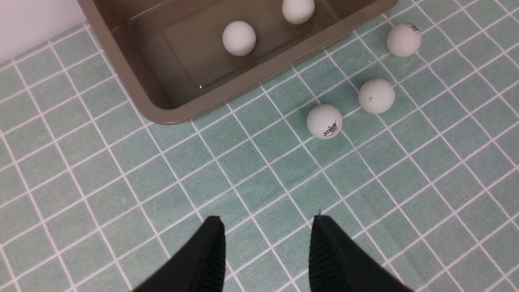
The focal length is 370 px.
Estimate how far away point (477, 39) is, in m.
0.475
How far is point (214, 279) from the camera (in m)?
0.095
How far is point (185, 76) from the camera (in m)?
0.455
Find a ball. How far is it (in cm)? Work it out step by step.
Position in the image: (325, 116)
Edges: (307, 121), (342, 121)
Apparent size = 342 - 307 = 35 px
True size ≈ 3.8 cm
Depth = focal length · true size / apparent size = 370 · 3.8 / 35 = 40.2 cm
